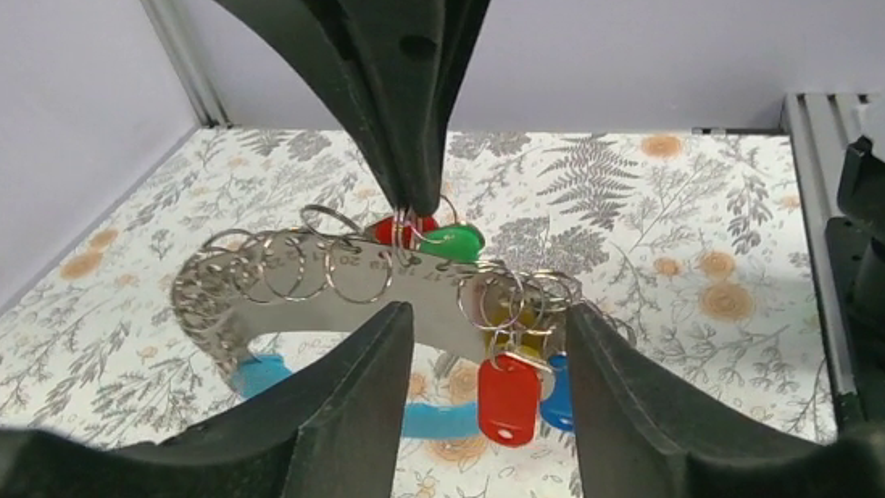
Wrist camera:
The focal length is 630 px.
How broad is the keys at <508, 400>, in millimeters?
22 mm
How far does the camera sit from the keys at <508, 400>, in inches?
8.6 in
